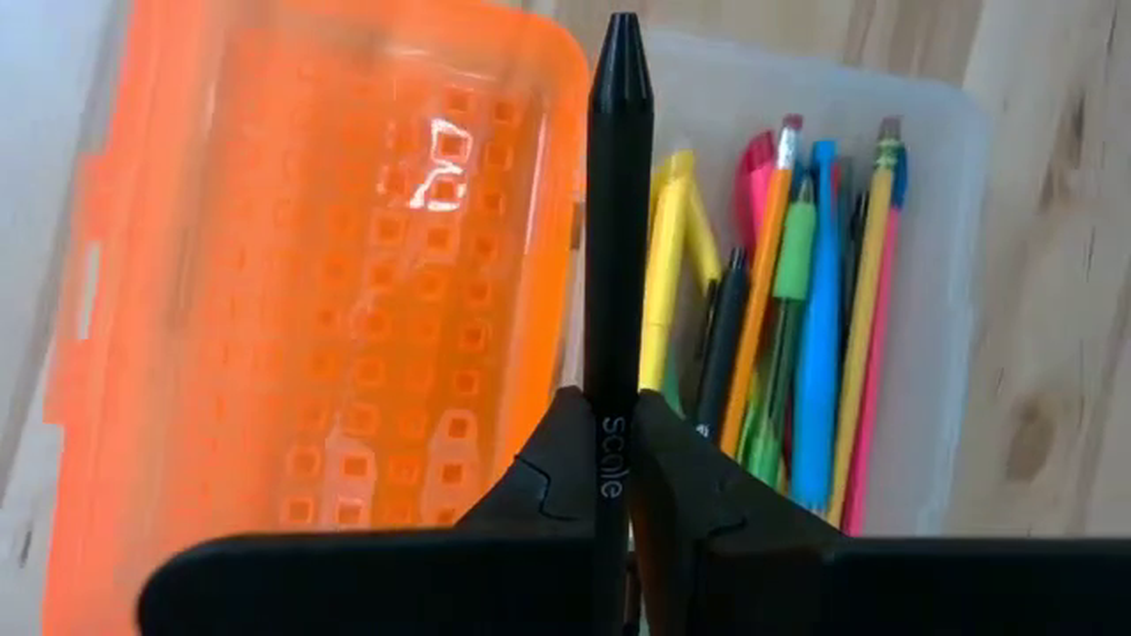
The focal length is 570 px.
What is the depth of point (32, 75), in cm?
20.5
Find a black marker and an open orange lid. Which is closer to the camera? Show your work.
Black marker: pixel (617, 212), depth ≈ 8.5 cm
Open orange lid: pixel (320, 301), depth ≈ 20.1 cm
Comparison: 8.5 < 20.1
Closer: black marker
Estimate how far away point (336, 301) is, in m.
0.202
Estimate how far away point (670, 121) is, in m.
0.219
